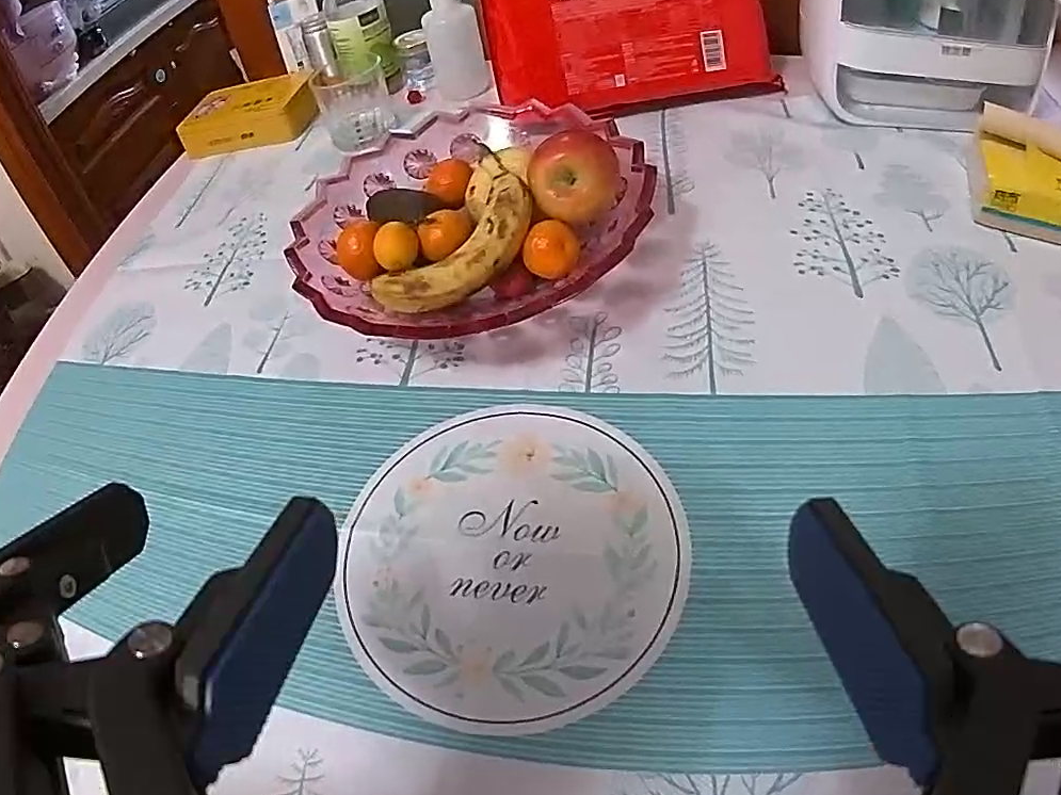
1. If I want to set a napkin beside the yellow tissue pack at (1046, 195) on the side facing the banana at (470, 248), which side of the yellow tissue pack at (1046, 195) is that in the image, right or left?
Left.
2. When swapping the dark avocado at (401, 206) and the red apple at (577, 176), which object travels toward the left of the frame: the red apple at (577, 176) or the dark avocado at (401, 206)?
The red apple.
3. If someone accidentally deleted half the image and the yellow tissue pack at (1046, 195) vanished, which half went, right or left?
Right.
